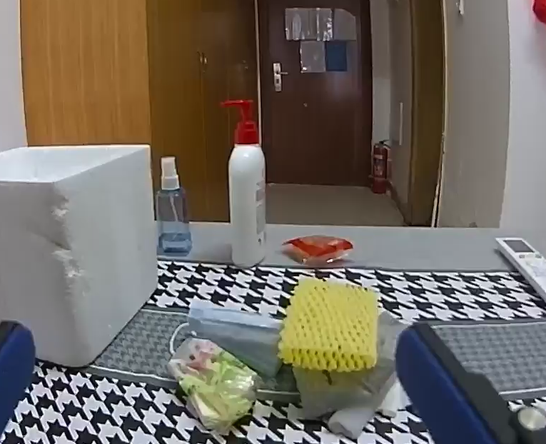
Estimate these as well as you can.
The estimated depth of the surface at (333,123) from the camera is 153.9 in.
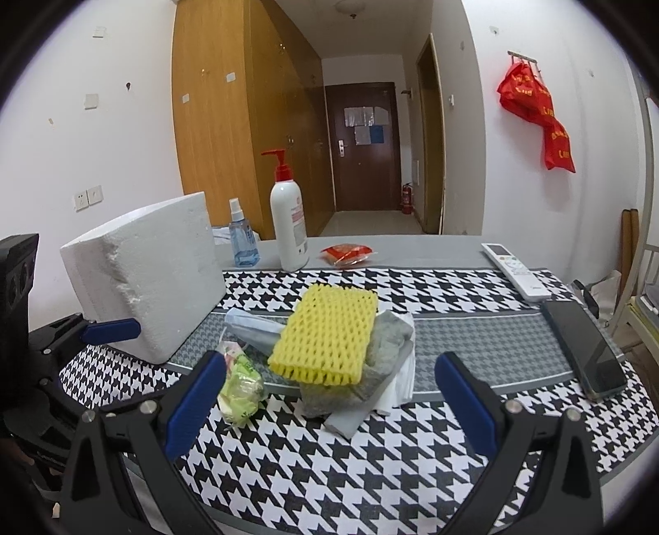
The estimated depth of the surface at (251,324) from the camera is 9.0 in.
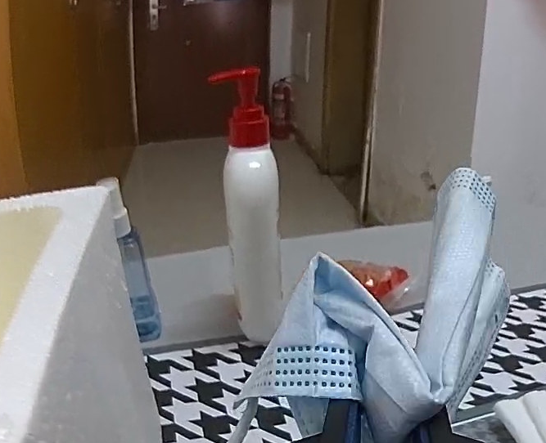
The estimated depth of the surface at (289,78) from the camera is 147.7 in.
